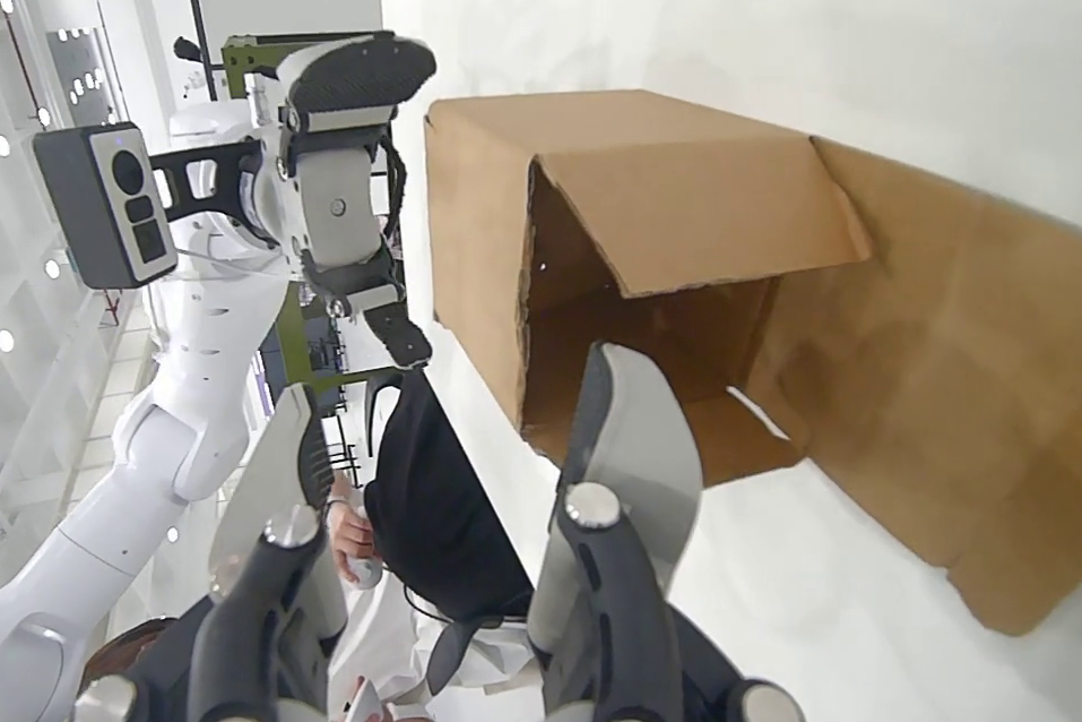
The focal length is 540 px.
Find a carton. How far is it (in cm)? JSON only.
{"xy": [981, 370], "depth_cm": 10.6}
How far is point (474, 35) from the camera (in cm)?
31.6
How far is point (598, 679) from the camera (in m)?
0.064
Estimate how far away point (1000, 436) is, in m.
0.105
